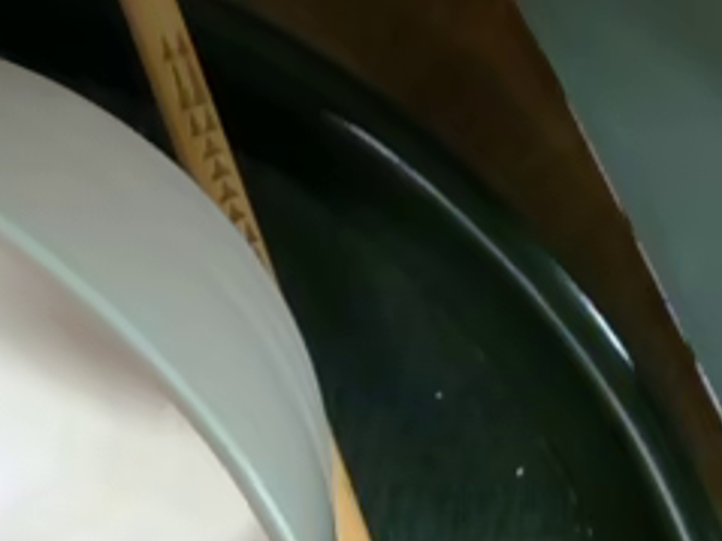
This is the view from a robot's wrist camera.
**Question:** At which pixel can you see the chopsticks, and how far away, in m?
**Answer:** (197, 86), 0.150 m

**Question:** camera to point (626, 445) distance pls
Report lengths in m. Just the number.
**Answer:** 0.184

